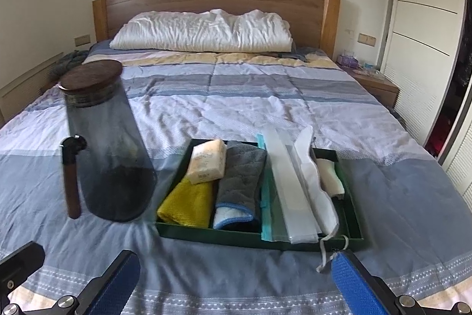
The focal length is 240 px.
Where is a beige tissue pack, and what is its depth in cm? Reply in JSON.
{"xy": [207, 161], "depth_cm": 35.5}
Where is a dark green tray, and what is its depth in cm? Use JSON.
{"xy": [345, 209], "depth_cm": 36.8}
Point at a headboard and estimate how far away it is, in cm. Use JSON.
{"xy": [309, 11], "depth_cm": 127.6}
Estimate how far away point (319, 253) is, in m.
0.313
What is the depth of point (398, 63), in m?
1.296
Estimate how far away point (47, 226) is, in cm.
31.9
